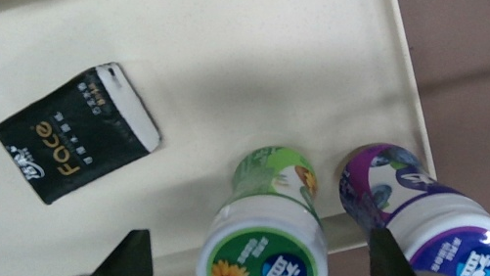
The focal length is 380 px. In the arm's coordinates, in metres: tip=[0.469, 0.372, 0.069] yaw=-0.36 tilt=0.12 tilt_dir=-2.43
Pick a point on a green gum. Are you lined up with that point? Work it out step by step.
Green gum: pixel (265, 260)
Where the gripper would land: (264, 232)
Gap right in the picture: about 0.001 m
Gap up in the picture: about -0.008 m
Picture right, in the arm's axes = (cos(yaw), sin(yaw)) = (cos(-0.36), sin(-0.36)) = (0.936, -0.352)
Picture up, in the arm's axes = (-sin(yaw), cos(yaw)) = (0.352, 0.936)
Move = gap right * picture right + gap up * picture up = 0.001 * (0.936, -0.352) + (-0.008) * (0.352, 0.936) = (-0.002, -0.008) m
Target = tip + move = (0.469, 0.372) + (-0.002, -0.008) = (0.467, 0.364) m
Length of the move = sqrt((-0.002)^2 + (-0.008)^2) = 0.008 m
Lined up (within 0.02 m)? 0.008 < 0.02, so yes
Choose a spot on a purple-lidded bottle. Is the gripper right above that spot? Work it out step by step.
Purple-lidded bottle: pixel (430, 231)
Where the gripper would land: (264, 232)
Gap right in the picture: about 0.062 m
Gap up in the picture: about 0.012 m
Picture right, in the arm's axes = (cos(yaw), sin(yaw)) = (cos(-0.36), sin(-0.36)) = (0.936, -0.352)
Picture up, in the arm's axes = (-sin(yaw), cos(yaw)) = (0.352, 0.936)
Move = gap right * picture right + gap up * picture up = 0.062 * (0.936, -0.352) + 0.012 * (0.352, 0.936) = (0.062, -0.011) m
Target = tip + move = (0.469, 0.372) + (0.062, -0.011) = (0.531, 0.361) m
Length of the move = sqrt(0.062^2 + (-0.011)^2) = 0.063 m
Lined up (within 0.02 m)? 0.063 >= 0.02, so no
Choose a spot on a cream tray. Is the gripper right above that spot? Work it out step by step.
Cream tray: pixel (265, 15)
Where the gripper would land: (264, 232)
Gap right in the picture: about -0.006 m
Gap up in the picture: about 0.087 m
Picture right, in the arm's axes = (cos(yaw), sin(yaw)) = (cos(-0.36), sin(-0.36)) = (0.936, -0.352)
Picture up, in the arm's axes = (-sin(yaw), cos(yaw)) = (0.352, 0.936)
Move = gap right * picture right + gap up * picture up = -0.006 * (0.936, -0.352) + 0.087 * (0.352, 0.936) = (0.025, 0.084) m
Target = tip + move = (0.469, 0.372) + (0.025, 0.084) = (0.494, 0.456) m
Length of the move = sqrt(0.025^2 + 0.084^2) = 0.088 m
Lined up (within 0.02 m)? 0.088 >= 0.02, so no
